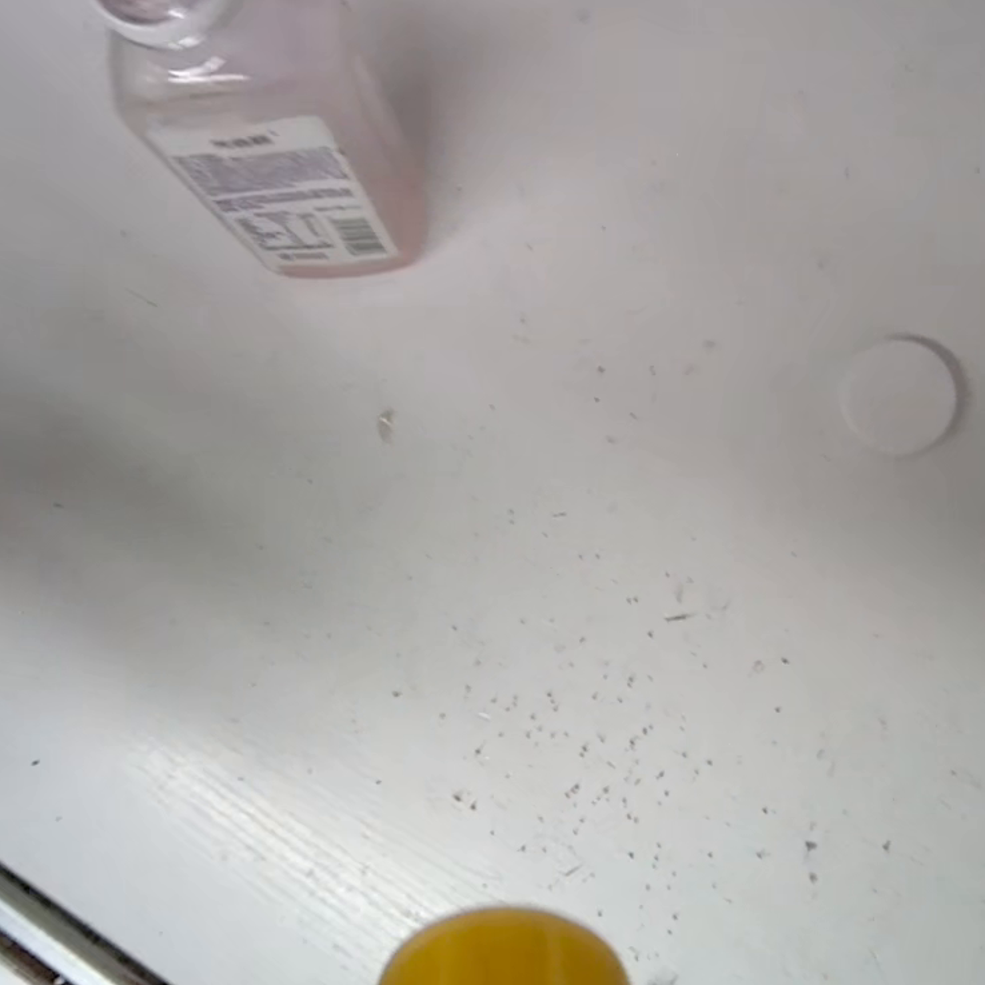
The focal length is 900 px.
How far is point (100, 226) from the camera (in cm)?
37.5
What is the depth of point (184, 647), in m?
0.353
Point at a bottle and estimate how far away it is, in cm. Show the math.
Position in the image: (247, 94)
Edges: (123, 118), (348, 15)
Span in pixels = sqrt((348 - 123)**2 + (118 - 15)**2) = 247 px
Physical span ~ 6.8 cm
Distance = focal length * physical span / span in pixels = 900 * 6.8 / 247 = 24.8 cm
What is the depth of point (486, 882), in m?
0.329
